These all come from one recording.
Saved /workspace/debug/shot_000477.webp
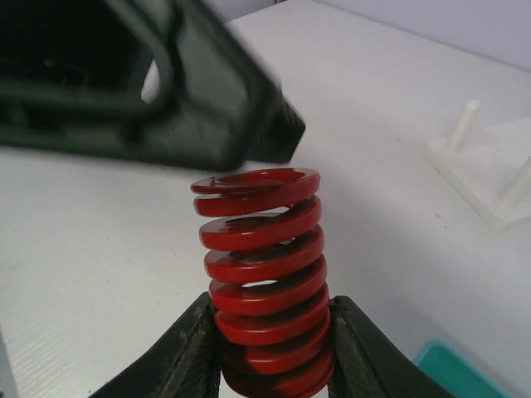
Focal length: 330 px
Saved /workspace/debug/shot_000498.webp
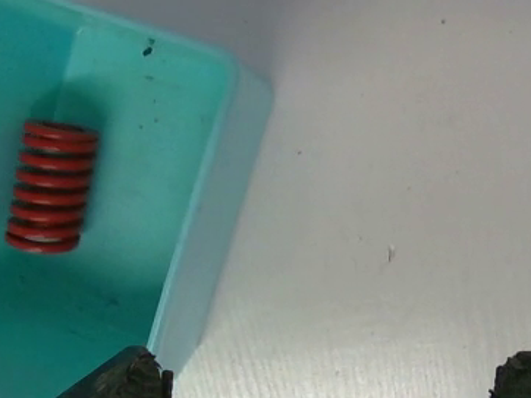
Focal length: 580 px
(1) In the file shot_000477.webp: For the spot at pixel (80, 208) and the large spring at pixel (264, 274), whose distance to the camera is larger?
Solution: The spot at pixel (80, 208) is more distant.
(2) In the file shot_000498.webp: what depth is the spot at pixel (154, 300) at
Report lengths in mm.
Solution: The depth is 264 millimeters.
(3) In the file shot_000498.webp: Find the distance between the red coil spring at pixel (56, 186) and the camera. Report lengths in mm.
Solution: Maybe 246 millimeters.
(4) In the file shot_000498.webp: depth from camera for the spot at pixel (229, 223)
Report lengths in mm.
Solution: That's 244 millimeters.
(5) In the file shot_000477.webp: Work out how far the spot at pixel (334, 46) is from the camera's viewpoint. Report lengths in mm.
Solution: Estimated at 573 millimeters.
